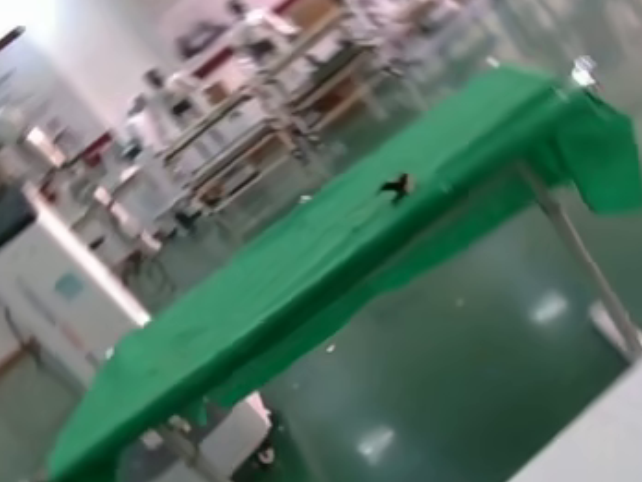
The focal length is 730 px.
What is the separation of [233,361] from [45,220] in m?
1.316

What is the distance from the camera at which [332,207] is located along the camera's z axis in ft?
5.027

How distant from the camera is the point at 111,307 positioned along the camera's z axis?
2391 millimetres

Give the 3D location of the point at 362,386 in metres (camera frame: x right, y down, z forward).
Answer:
(0.146, 0.508, 2.497)

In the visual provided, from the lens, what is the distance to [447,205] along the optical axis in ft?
3.930

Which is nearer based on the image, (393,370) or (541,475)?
(541,475)

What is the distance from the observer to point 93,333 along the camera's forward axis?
2.392 meters

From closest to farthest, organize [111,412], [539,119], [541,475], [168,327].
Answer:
[541,475]
[539,119]
[111,412]
[168,327]

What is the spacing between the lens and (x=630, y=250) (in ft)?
7.168

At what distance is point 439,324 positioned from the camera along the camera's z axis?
2.525 metres

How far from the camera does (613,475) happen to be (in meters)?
0.470

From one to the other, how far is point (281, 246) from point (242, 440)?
0.985 m

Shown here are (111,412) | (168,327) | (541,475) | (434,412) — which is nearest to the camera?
(541,475)

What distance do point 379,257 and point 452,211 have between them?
0.149 m

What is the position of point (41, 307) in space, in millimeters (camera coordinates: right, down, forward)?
(-895, 215, 2341)

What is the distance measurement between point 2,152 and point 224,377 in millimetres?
1607

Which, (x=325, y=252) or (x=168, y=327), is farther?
(x=168, y=327)

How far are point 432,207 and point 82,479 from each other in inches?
31.61

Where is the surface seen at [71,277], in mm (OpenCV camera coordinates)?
(-800, 120, 2347)

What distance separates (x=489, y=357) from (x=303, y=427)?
2.432 feet

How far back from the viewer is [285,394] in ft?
9.290

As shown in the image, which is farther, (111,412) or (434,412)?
(434,412)

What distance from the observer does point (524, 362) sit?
6.642 ft
